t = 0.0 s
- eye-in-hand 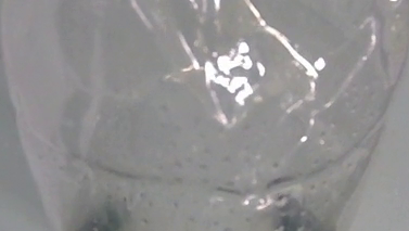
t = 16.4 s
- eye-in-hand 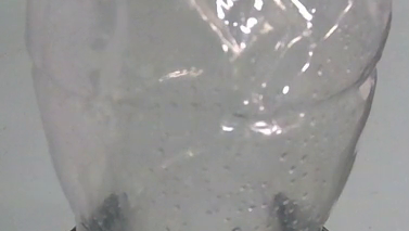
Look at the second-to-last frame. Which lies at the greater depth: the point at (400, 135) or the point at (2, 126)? the point at (2, 126)
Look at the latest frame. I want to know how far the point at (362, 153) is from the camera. 31.3 cm
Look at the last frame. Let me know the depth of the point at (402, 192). 30.1 cm
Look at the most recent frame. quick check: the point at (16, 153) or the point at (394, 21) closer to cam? the point at (394, 21)
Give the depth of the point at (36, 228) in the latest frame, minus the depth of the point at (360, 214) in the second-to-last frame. 10.1 cm
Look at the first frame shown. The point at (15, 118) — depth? 38.0 cm
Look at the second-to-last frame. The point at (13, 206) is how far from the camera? 36.7 cm
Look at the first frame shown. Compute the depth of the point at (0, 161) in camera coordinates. 37.9 cm
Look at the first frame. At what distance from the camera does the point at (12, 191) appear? 37.0 cm
